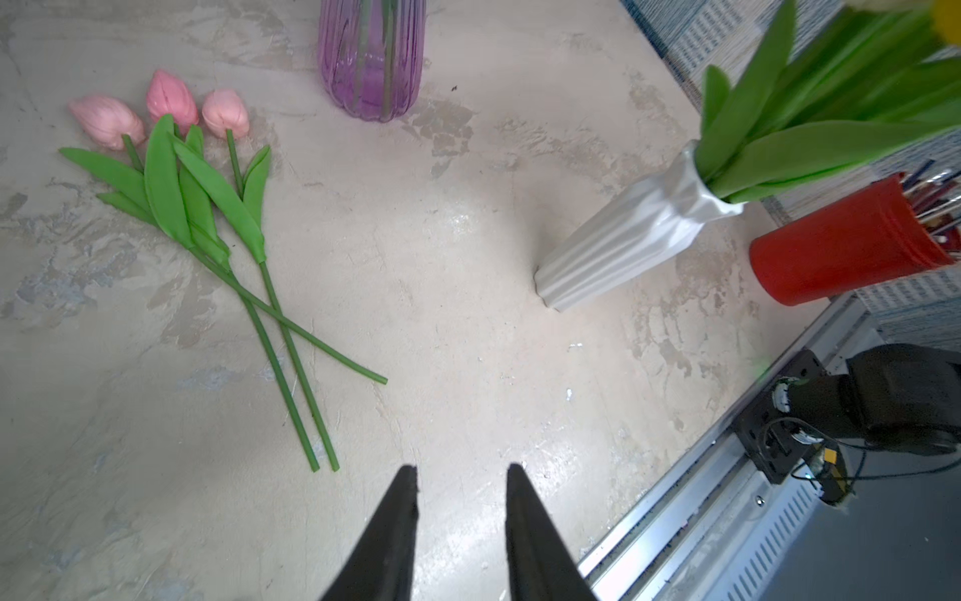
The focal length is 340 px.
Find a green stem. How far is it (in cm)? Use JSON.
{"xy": [128, 142], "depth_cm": 27.0}
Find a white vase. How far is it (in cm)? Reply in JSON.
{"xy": [648, 224], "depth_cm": 23.2}
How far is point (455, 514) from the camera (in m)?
0.265
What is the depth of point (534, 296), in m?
0.359
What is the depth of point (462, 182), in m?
0.381
